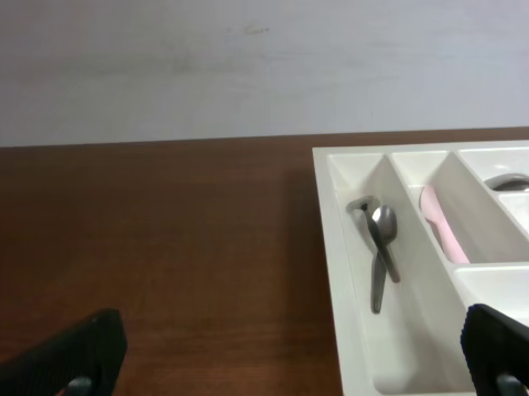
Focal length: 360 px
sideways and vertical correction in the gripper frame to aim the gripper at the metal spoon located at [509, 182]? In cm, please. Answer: Right 26.8 centimeters, then down 10.6 centimeters
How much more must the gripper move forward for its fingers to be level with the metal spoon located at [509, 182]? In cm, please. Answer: ~34.1 centimeters
